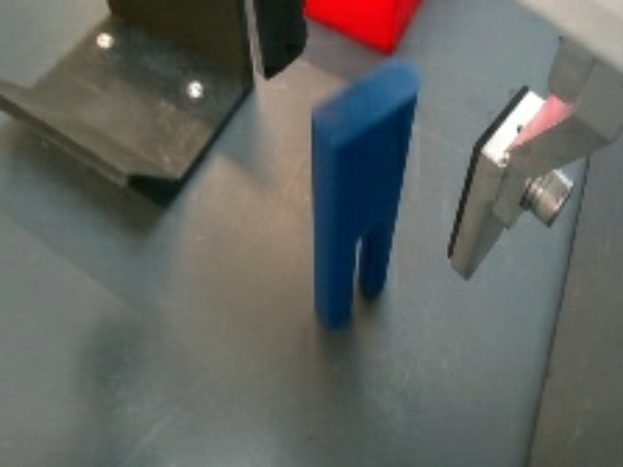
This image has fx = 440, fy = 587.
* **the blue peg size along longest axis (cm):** 9.7
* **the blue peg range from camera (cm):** 13.9
